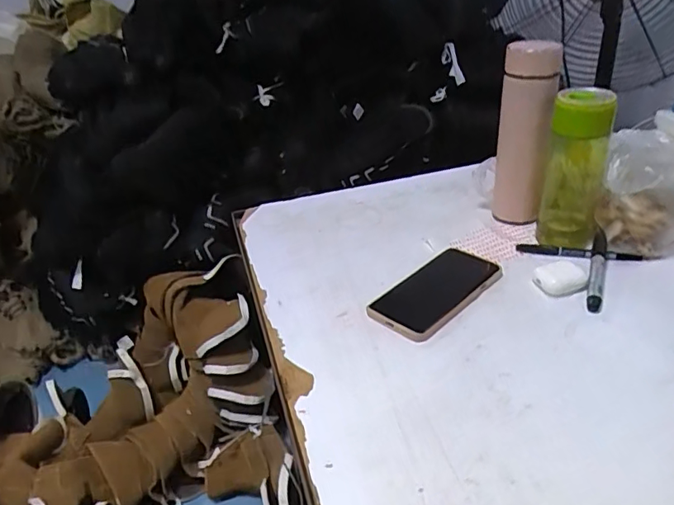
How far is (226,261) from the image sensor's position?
4.504ft

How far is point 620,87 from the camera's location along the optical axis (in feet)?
4.316

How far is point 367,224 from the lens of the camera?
78.3 centimetres

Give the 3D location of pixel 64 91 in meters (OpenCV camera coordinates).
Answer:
(-0.848, -0.502, 1.623)

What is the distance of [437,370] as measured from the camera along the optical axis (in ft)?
1.646

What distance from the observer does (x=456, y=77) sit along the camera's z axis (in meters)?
1.777

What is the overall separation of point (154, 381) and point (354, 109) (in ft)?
3.495

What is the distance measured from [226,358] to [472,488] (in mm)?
968

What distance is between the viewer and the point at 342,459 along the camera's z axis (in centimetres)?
42.0

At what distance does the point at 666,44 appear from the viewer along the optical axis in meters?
1.224

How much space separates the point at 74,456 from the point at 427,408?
1155 mm

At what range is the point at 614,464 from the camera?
0.407 metres

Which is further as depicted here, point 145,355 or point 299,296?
point 145,355

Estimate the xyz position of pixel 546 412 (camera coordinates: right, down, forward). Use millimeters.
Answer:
(182, 139, 455)

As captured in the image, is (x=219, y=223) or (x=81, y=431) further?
(x=219, y=223)

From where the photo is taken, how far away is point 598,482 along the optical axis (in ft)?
1.296

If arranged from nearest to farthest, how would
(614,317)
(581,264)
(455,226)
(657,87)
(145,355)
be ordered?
(614,317) → (581,264) → (455,226) → (657,87) → (145,355)

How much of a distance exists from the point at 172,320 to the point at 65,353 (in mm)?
577

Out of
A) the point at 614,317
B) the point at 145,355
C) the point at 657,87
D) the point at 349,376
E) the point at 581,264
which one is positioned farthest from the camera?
the point at 145,355

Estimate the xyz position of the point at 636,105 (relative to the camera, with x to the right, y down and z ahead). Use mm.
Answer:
(750, -369, 1309)

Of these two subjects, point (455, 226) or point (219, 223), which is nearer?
point (455, 226)

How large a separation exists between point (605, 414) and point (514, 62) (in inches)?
16.26

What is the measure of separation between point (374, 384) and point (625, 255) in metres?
0.371
